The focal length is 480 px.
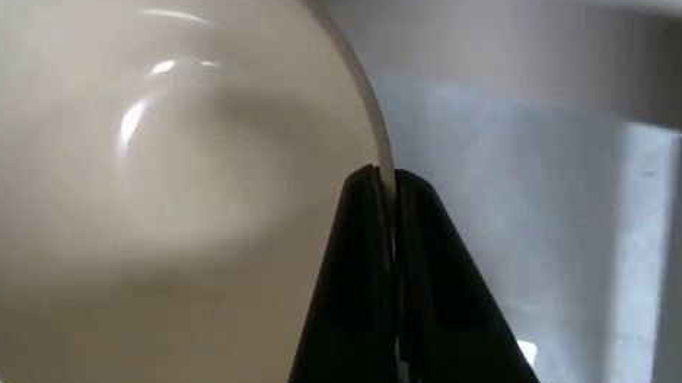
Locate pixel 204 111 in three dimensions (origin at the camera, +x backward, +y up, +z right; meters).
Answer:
(-0.187, 0.031, -0.053)

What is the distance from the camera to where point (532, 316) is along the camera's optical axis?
59.4 cm

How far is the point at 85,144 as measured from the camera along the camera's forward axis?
0.600 ft

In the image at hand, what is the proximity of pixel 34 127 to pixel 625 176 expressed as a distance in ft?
1.969

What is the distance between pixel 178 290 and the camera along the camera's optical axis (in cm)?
18.7

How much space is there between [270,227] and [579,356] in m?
0.553

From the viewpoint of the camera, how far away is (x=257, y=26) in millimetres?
154

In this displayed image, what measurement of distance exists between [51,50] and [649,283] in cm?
64.6

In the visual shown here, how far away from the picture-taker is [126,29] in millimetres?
168

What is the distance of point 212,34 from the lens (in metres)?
0.167

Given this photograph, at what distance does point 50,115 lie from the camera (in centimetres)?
17.4

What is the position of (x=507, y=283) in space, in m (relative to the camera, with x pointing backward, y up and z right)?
(-0.596, -0.116, 0.211)

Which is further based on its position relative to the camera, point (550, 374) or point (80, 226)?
point (550, 374)

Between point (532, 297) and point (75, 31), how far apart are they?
0.574m

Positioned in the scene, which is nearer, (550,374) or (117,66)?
(117,66)

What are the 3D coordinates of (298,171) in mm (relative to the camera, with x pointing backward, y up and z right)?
(-179, 8, -16)

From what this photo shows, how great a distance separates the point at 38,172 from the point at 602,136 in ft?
1.906

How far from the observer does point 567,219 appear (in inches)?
22.79

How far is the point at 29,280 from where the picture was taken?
164mm

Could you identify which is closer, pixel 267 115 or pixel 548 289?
pixel 267 115

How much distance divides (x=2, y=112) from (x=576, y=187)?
1.889ft
